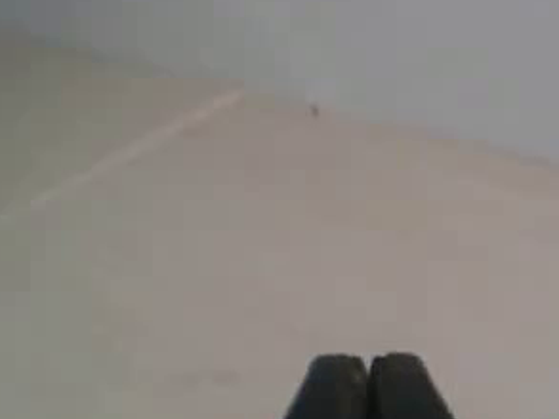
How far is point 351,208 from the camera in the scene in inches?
30.45

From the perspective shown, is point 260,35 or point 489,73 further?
point 260,35

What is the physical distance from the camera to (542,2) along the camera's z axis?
2.237 feet

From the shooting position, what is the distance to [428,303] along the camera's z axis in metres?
0.645

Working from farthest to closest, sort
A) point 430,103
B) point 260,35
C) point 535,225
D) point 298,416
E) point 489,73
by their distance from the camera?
point 260,35
point 430,103
point 489,73
point 535,225
point 298,416

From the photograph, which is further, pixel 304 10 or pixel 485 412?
pixel 304 10

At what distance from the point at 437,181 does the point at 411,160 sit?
4.9 centimetres

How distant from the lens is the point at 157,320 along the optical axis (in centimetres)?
69.7

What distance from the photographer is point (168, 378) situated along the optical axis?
0.640 metres

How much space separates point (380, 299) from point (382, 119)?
26.2cm

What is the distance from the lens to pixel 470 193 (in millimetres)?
754

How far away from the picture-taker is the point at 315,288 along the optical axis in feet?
2.260

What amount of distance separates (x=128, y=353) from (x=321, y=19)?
0.364 meters

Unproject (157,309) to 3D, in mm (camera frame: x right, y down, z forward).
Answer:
(-89, 73, 709)

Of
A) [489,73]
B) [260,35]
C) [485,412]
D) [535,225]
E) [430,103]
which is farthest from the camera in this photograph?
[260,35]

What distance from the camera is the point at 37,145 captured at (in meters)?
1.013

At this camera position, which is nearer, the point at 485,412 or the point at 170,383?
the point at 485,412

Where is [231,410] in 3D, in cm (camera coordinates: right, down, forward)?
(-2.9, 12.5, 59.9)

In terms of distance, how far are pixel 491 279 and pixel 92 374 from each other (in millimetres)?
281

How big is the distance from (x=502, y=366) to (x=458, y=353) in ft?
0.102

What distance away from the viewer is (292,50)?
0.916 m

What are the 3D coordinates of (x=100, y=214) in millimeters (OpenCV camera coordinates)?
(-158, 4, 854)

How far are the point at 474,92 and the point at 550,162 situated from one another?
3.43 inches
